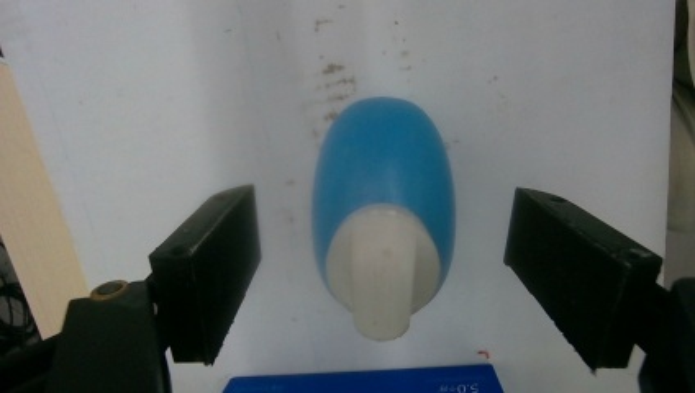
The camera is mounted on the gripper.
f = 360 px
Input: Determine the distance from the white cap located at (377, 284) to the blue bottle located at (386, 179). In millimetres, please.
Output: 35 millimetres
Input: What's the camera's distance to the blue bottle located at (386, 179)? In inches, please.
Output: 4.5 inches
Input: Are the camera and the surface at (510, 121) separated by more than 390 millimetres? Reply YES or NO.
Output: NO
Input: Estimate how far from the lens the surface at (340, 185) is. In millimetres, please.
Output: 119 millimetres
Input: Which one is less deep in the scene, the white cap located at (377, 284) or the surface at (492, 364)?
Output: The white cap located at (377, 284)
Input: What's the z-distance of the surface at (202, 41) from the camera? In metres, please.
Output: 0.273 metres
